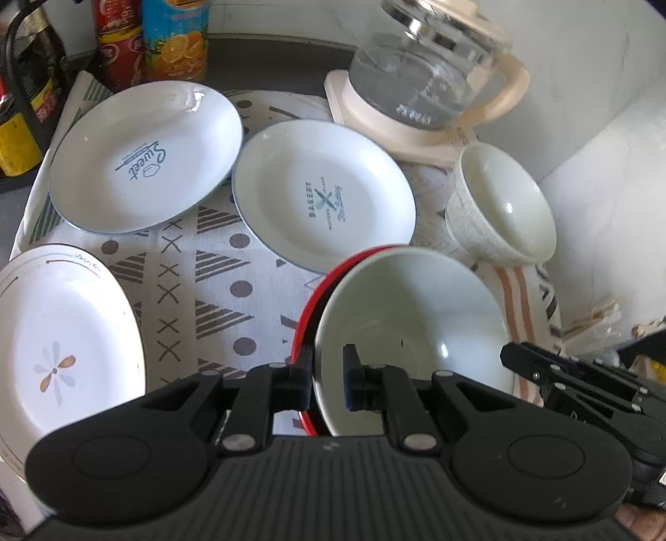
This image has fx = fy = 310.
Input: From the viewpoint of this shot, is the surface at (124, 88) under 30 inches away? Yes or no?
Output: Yes.
Input: Distance of the surface at (124, 223) relative to the surface at (431, 130), in inches?
Output: 13.4 inches.
Input: I'm checking: the surface at (157, 171) further than 5.3 inches from the camera? Yes or no?
Output: Yes.
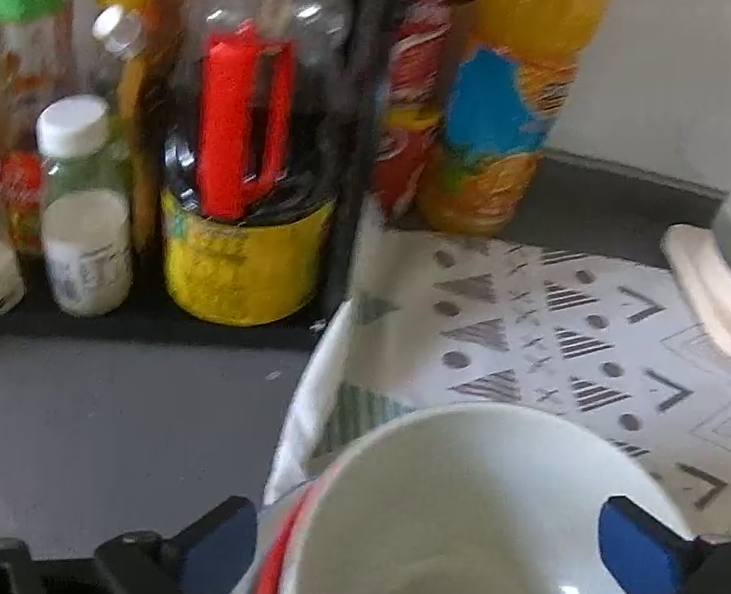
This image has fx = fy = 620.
Input: From the viewpoint of this shot, is the surface at (424, 110) under 10 inches away? Yes or no?
Output: No.
Input: Distance of the surface at (415, 52) relative to the surface at (267, 475), in inches?
Output: 11.5 inches.
Input: I'm checking: the surface at (267, 475) further than 6 inches from the camera? Yes or no?
Output: Yes.
